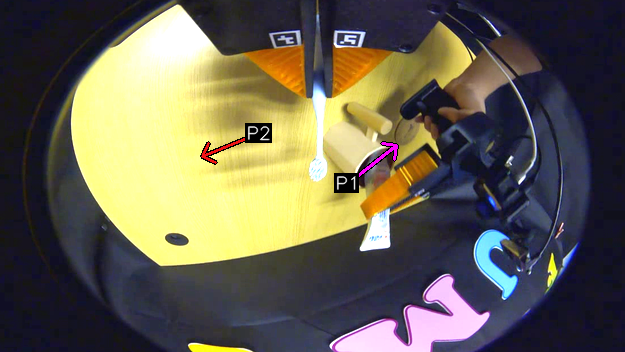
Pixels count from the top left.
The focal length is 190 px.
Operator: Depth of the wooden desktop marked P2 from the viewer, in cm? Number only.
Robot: 22.3
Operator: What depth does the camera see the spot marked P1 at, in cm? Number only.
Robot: 39.6
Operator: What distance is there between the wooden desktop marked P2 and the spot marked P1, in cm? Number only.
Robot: 39.9
